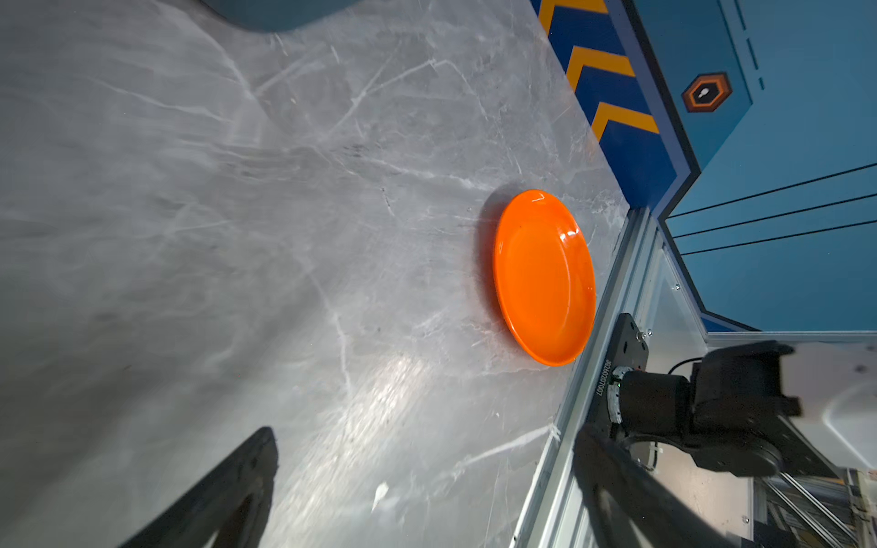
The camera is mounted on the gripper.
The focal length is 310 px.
fingertip-to-orange plate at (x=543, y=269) distance - 23.7 centimeters
